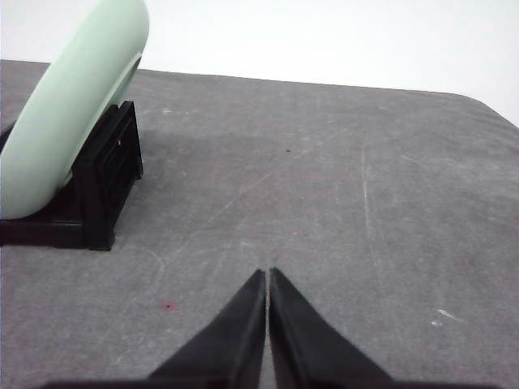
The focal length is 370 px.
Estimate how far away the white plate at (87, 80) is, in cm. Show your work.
Real span ≈ 4.1 cm
Opposite edges: (37, 86), (94, 123)
Apparent span = √((94 − 37)² + (123 − 86)²) = 68 px
Depth = focal length × real span ÷ apparent span = 370 × 4.1 ÷ 68 = 22.3 cm
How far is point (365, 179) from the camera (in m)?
0.414
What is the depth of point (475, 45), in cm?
66.4
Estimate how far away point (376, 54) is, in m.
0.674
